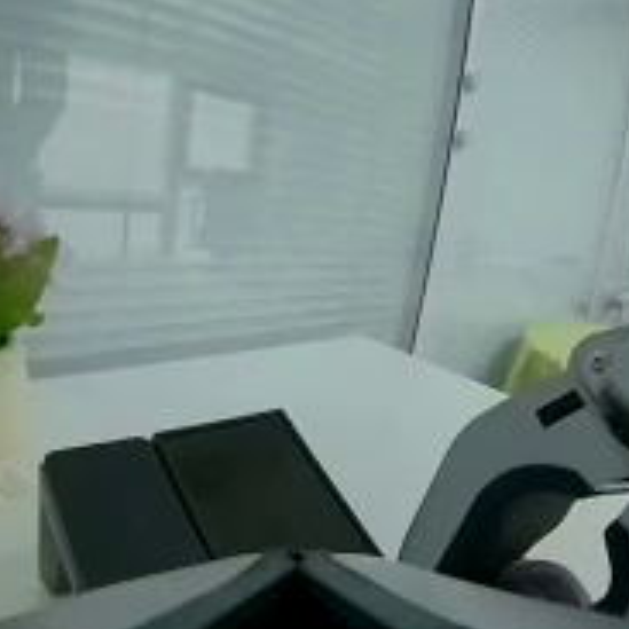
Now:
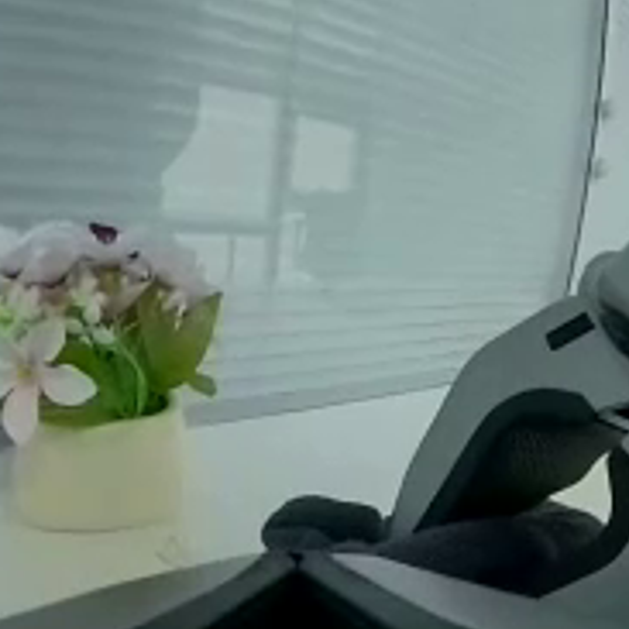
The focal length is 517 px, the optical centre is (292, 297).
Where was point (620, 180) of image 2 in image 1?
[484, 151]
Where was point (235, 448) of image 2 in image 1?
[90, 394]
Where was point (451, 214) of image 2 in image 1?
[317, 183]
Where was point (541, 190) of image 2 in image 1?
[410, 164]
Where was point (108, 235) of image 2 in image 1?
out of view
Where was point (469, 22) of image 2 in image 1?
out of view
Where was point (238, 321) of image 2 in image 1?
[97, 279]
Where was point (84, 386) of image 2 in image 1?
out of view
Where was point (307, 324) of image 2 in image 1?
[168, 285]
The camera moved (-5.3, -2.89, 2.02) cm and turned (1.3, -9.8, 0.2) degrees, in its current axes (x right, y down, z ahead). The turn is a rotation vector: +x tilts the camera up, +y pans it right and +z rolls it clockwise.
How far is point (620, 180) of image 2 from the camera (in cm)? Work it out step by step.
Same point in image 1: (484, 151)
Lens distortion: too large to triangulate
Estimated depth ≈ 75.8 cm
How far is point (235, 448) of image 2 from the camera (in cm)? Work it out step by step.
Same point in image 1: (90, 394)
Lens distortion: too large to triangulate
Estimated depth ≈ 44.8 cm
